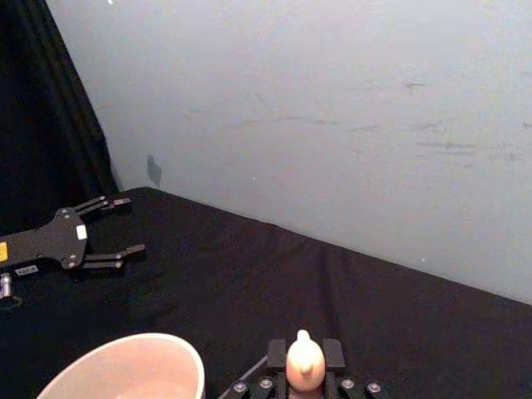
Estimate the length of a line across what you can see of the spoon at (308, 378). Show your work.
Physical span ≈ 1.3 cm
Endpoints: (288, 378), (322, 378)
Span in the image = 322 − 288 = 34 px
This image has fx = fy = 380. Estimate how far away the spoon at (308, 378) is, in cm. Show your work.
Distance = focal length × physical span ÷ span in the image = 380 × 1.3 ÷ 34 = 14.5 cm
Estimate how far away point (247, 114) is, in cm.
55.5
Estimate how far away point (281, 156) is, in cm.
54.7
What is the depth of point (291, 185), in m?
0.561
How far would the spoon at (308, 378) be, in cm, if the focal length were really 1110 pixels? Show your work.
Distance = focal length × physical span ÷ span in the image = 1110 × 1.3 ÷ 34 = 42.4 cm
